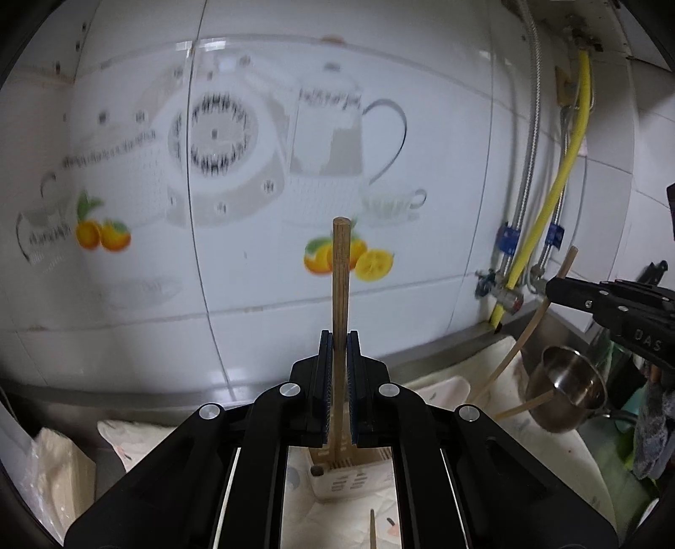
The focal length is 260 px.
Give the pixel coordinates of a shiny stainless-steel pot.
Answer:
[570,391]

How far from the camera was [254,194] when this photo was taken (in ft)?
0.655

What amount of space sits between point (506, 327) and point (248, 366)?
0.462m

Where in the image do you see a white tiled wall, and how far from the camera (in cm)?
(262, 287), 24.0 cm

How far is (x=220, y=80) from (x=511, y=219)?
41.2cm

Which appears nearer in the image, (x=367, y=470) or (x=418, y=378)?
(x=367, y=470)

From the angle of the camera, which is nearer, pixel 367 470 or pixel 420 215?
pixel 367 470

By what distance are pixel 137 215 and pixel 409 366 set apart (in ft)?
1.230

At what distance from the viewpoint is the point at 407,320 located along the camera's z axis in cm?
33.8

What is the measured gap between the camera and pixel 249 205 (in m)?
0.202

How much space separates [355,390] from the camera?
81 millimetres

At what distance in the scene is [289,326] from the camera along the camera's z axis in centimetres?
27.2

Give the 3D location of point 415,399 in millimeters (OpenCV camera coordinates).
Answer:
(24, 40, 73)

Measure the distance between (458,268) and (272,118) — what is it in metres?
0.292

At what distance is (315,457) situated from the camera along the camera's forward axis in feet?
0.595

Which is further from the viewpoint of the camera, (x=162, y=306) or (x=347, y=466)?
(x=162, y=306)

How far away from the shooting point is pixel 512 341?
461 millimetres

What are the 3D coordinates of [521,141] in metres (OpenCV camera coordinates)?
(0.269, -0.195, 0.278)

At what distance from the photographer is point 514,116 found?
25.5 cm
